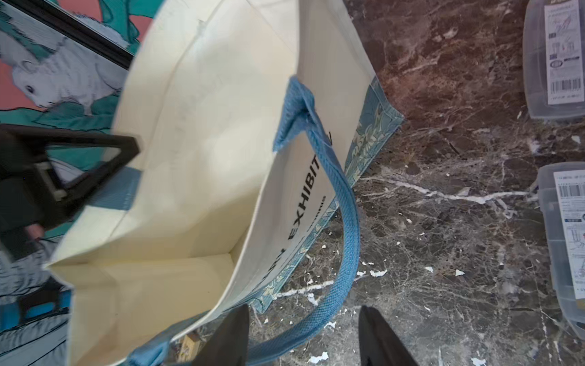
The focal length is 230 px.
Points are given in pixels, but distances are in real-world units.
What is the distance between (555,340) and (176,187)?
406 mm

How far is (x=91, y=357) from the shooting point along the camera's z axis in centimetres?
17.5

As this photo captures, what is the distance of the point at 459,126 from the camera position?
0.267m

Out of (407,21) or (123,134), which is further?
(407,21)

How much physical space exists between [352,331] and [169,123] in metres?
0.317

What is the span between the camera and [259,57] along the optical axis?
22.6 cm

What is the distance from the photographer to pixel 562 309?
19.1 cm

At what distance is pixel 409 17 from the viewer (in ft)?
1.064

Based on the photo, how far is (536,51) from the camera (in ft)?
0.754

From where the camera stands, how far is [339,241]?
12.59 inches

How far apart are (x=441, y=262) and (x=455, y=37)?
0.871 ft

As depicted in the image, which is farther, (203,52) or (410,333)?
(410,333)

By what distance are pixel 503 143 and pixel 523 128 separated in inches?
0.88

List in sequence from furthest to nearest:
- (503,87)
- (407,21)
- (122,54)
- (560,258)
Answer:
(122,54)
(407,21)
(503,87)
(560,258)

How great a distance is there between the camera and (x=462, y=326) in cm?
23.2

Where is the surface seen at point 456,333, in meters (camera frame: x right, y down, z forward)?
(0.175, 0.149, 0.234)

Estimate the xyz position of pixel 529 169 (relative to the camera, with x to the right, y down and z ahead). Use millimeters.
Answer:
(248, -13, 228)

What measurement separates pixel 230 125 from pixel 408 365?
0.862 ft

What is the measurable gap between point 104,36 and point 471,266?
826mm

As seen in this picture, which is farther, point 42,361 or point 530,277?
point 42,361

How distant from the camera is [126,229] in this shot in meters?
0.244

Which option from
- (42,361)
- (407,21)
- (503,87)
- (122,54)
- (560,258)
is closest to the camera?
(560,258)

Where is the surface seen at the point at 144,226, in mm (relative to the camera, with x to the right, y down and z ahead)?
(-162, 45, 258)
